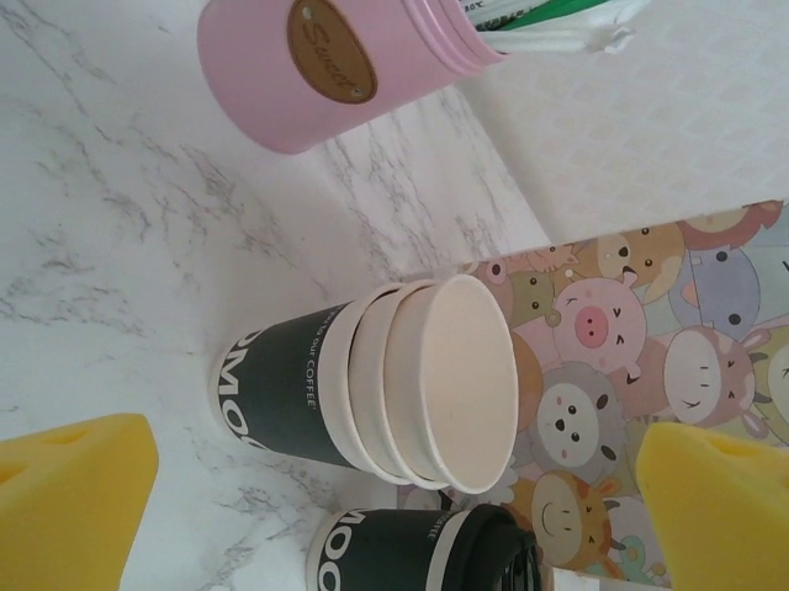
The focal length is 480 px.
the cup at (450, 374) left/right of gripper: right
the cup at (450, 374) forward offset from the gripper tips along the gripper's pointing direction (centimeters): 12.6
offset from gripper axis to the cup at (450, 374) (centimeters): right 2.6, down 8.5
